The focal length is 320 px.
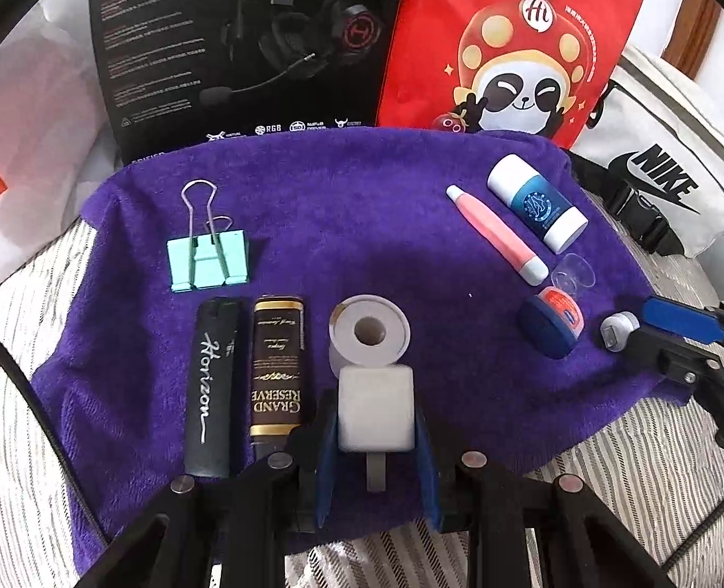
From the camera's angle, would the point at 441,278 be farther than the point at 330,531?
Yes

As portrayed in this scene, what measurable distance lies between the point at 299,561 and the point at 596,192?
413 millimetres

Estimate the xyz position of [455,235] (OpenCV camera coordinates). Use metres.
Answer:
(0.058, -0.037, 0.193)

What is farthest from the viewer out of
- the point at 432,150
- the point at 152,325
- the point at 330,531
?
the point at 432,150

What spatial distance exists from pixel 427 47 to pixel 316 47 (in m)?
0.077

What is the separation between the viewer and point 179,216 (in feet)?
0.557

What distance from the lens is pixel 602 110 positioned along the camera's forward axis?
0.781ft

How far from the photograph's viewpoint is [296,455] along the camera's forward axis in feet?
0.258

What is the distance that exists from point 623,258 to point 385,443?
21.2 centimetres

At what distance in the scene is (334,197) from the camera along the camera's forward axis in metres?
0.198

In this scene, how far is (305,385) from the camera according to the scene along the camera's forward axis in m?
0.127

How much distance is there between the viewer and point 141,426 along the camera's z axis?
0.347 feet

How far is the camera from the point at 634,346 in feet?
0.367

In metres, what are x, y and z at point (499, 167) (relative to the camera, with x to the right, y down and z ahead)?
(0.097, -0.092, 0.204)

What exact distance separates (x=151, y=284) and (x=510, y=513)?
181mm

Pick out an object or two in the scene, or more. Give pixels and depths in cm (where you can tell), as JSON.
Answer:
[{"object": "black headset box", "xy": [243, 40]}, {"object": "red panda bag", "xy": [516, 40]}, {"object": "teal binder clip", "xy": [207, 262], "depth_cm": 14.7}, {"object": "brown Grand Reserve bar", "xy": [276, 366], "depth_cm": 12.5}, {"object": "black Horizon stick", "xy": [210, 388], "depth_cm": 11.5}, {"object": "purple towel", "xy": [327, 204], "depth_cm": 19.4}]

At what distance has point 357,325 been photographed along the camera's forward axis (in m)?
0.120

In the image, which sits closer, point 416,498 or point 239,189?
point 416,498
